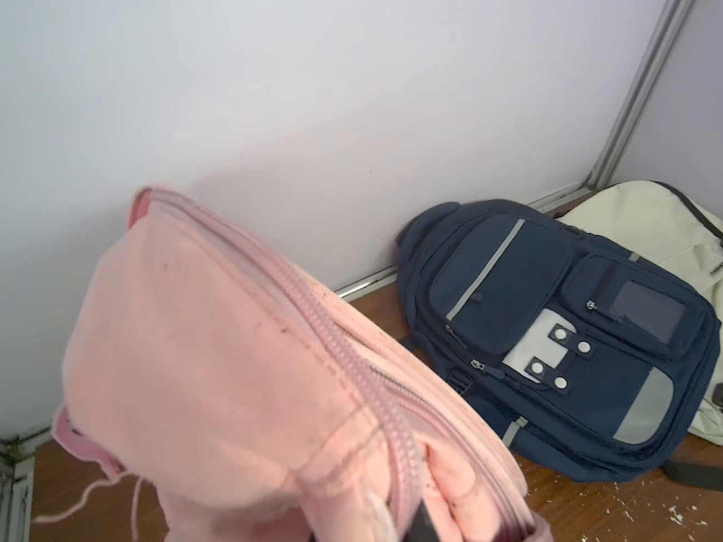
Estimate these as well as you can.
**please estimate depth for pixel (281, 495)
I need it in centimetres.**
8.5

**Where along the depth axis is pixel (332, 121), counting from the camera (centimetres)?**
44.8

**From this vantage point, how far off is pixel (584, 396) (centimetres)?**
45.7

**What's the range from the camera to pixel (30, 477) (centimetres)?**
53.0

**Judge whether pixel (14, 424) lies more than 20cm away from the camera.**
Yes

